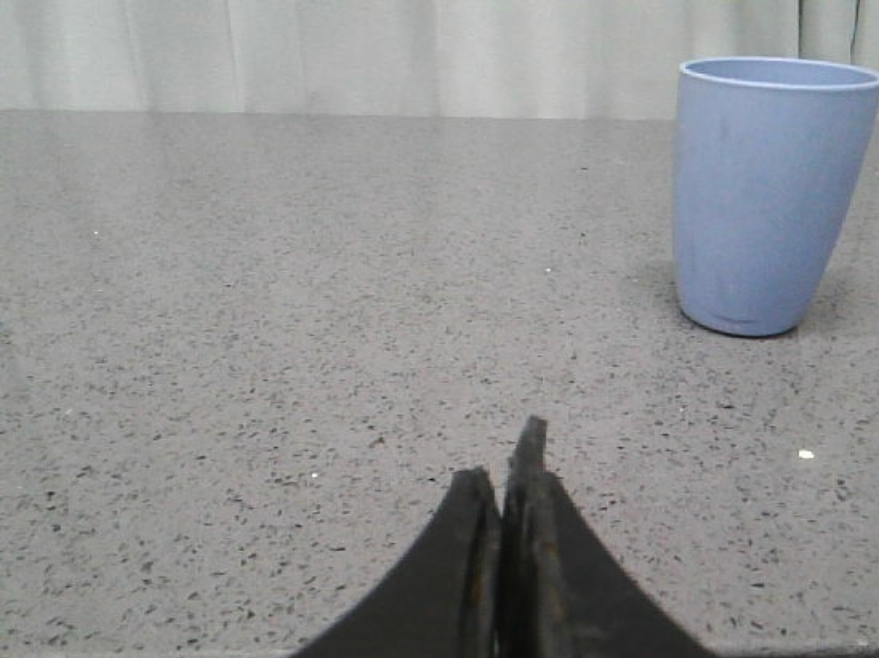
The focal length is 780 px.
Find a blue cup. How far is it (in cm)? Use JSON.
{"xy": [774, 132], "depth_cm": 28.6}
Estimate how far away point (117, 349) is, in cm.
32.0
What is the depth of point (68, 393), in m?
0.289
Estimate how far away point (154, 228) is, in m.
0.452
